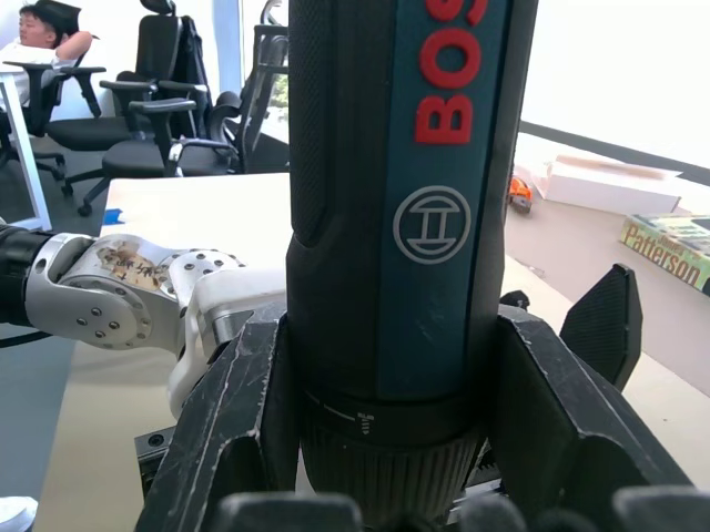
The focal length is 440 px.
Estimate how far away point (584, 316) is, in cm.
15.5
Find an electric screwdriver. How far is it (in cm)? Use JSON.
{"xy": [405, 93], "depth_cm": 5.8}
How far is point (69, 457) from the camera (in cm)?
22.6
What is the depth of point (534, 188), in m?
0.672
